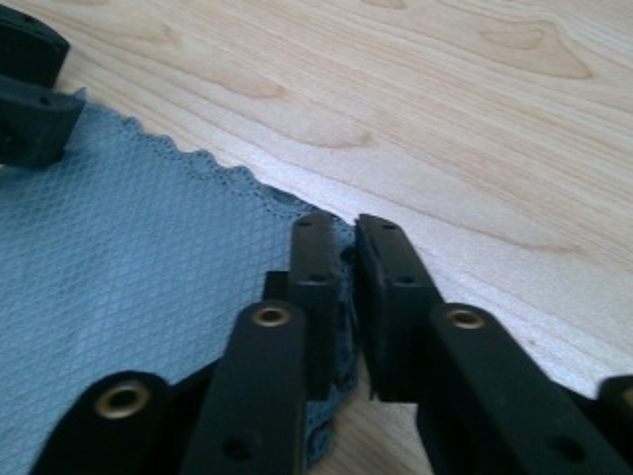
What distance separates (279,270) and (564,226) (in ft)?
0.26

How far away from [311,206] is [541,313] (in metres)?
0.07

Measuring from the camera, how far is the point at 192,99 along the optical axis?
0.458 ft

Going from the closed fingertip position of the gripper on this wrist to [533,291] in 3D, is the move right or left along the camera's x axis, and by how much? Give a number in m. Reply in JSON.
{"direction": "right", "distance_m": 0.049}

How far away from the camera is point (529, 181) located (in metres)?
0.12

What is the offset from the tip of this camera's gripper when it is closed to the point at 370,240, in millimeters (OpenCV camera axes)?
(4, -6, -25)

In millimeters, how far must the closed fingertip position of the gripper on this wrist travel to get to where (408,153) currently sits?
41

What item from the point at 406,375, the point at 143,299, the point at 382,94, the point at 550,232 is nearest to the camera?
the point at 406,375

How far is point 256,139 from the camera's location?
0.434 feet

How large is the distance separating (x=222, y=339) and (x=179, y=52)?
0.11m

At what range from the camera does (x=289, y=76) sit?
0.14m

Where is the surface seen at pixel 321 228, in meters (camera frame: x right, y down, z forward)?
(0.001, -0.002, 0.090)

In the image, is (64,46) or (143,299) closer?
(143,299)

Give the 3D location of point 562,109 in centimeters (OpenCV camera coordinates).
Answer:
(7.7, -4.0, 13.5)

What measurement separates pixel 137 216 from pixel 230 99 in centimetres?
5.4

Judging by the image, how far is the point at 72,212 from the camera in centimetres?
10.8

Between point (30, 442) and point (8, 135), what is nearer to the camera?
point (30, 442)

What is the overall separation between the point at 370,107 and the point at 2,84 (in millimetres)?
97

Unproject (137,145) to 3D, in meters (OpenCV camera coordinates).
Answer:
(-0.051, -0.026, 0.122)

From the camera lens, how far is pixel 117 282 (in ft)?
0.33

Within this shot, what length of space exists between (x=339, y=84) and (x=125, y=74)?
73mm

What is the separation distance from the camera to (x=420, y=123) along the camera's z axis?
5.27 inches

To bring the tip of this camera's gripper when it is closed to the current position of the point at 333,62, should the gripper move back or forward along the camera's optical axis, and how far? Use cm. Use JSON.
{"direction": "forward", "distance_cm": 3.3}

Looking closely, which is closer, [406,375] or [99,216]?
[406,375]

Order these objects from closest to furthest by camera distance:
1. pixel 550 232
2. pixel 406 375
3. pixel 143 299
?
1. pixel 406 375
2. pixel 143 299
3. pixel 550 232

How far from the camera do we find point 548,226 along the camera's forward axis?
0.12m

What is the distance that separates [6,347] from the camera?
10.6 centimetres
